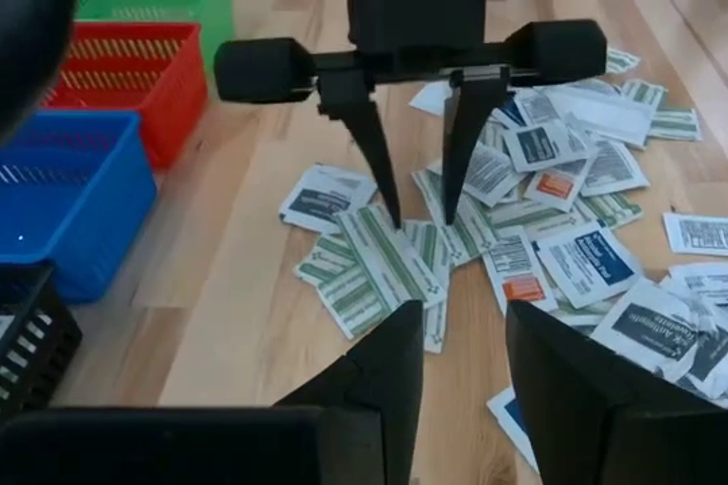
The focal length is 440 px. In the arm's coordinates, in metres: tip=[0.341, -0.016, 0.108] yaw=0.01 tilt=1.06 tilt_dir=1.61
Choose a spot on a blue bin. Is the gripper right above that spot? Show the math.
Blue bin: at (72, 174)
Spot straight below the gripper: (465, 455)
Error right in the picture ≈ -0.259 m
Error up in the picture ≈ 0.175 m
Picture right, in the arm's axes = (cos(yaw), sin(yaw)) = (cos(0.01), sin(0.01)) = (1.000, 0.010)
Picture up, in the arm's axes = (-sin(yaw), cos(yaw)) = (-0.010, 1.000)
Move = error right × picture right + error up × picture up = -0.259 × (1.000, 0.010) + 0.175 × (-0.010, 1.000) = (-0.261, 0.172) m
New position = tip + move = (0.341, -0.016) + (-0.261, 0.172) = (0.080, 0.156) m
Distance to move = √((-0.261)² + 0.172²) = 0.313 m
Lined up (within 0.02 m)? 0.313 ≥ 0.02, so no
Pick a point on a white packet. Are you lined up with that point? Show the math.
White packet: at (593, 268)
Spot straight below the gripper: (465, 455)
Error right in the picture ≈ 0.082 m
Error up in the picture ≈ 0.101 m
Picture right, in the arm's axes = (cos(yaw), sin(yaw)) = (cos(0.01), sin(0.01)) = (1.000, 0.010)
Picture up, in the arm's axes = (-sin(yaw), cos(yaw)) = (-0.010, 1.000)
Move = error right × picture right + error up × picture up = 0.082 × (1.000, 0.010) + 0.101 × (-0.010, 1.000) = (0.081, 0.102) m
New position = tip + move = (0.341, -0.016) + (0.081, 0.102) = (0.422, 0.086) m
Distance to move = √(0.081² + 0.102²) = 0.130 m
Lined up (within 0.02 m)? 0.130 ≥ 0.02, so no
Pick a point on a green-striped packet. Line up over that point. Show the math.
Green-striped packet: at (330, 257)
Spot straight below the gripper: (465, 455)
Error right in the picture ≈ -0.075 m
Error up in the picture ≈ 0.112 m
Picture right, in the arm's axes = (cos(yaw), sin(yaw)) = (cos(0.01), sin(0.01)) = (1.000, 0.010)
Picture up, in the arm's axes = (-sin(yaw), cos(yaw)) = (-0.010, 1.000)
Move = error right × picture right + error up × picture up = -0.075 × (1.000, 0.010) + 0.112 × (-0.010, 1.000) = (-0.076, 0.111) m
New position = tip + move = (0.341, -0.016) + (-0.076, 0.111) = (0.265, 0.095) m
Distance to move = √((-0.076)² + 0.111²) = 0.135 m
Lined up already (within 0.02 m)? 0.135 ≥ 0.02, so no
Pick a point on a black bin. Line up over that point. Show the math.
Black bin: at (37, 332)
Spot straight below the gripper: (465, 455)
Error right in the picture ≈ -0.195 m
Error up in the picture ≈ 0.043 m
Picture right, in the arm's axes = (cos(yaw), sin(yaw)) = (cos(0.01), sin(0.01)) = (1.000, 0.010)
Picture up, in the arm's axes = (-sin(yaw), cos(yaw)) = (-0.010, 1.000)
Move = error right × picture right + error up × picture up = -0.195 × (1.000, 0.010) + 0.043 × (-0.010, 1.000) = (-0.195, 0.041) m
New position = tip + move = (0.341, -0.016) + (-0.195, 0.041) = (0.146, 0.025) m
Distance to move = √((-0.195)² + 0.041²) = 0.199 m
Lined up already (within 0.02 m)? 0.199 ≥ 0.02, so no
